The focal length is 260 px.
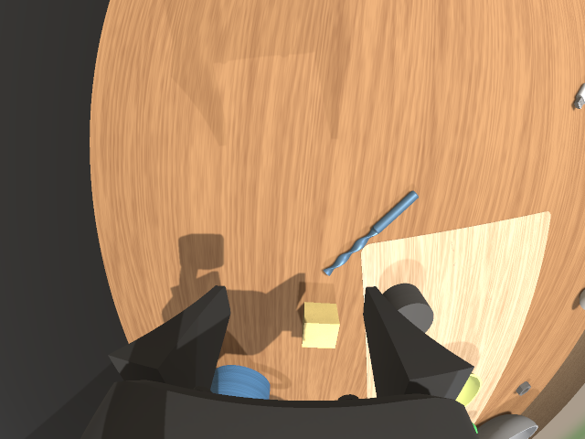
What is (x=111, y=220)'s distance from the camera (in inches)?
8.17

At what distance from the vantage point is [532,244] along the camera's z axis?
0.19 metres

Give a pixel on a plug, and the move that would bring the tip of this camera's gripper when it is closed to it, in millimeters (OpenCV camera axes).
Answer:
(583, 95), offset (295, -170, 5)

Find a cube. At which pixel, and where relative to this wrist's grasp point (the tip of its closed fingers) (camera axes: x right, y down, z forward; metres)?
(320, 325), offset (0.020, 0.044, 0.074)

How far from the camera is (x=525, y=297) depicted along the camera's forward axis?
8.41 inches

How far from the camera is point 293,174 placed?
187 mm

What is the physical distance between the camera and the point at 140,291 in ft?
0.75

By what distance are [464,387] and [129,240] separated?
42.3 centimetres

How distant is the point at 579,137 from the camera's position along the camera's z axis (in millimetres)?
150

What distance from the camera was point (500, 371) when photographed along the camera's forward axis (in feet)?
0.84

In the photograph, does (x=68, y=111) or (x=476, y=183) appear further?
(x=68, y=111)

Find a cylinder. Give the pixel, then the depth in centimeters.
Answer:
[410,305], 18.2 centimeters

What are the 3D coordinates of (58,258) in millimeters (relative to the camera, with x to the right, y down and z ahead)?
(-324, 52, 262)

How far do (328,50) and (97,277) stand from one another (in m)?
0.45

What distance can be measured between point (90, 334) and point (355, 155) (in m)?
0.46

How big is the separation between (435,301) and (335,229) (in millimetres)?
125

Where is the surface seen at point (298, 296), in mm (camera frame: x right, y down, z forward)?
(4, 66, 219)

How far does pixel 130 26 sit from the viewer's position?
0.15 metres

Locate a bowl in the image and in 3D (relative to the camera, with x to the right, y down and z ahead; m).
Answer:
(507, 427), at (0.380, 0.387, 0.253)

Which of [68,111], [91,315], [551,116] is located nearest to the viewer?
[551,116]

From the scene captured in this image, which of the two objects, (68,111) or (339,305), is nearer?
(339,305)
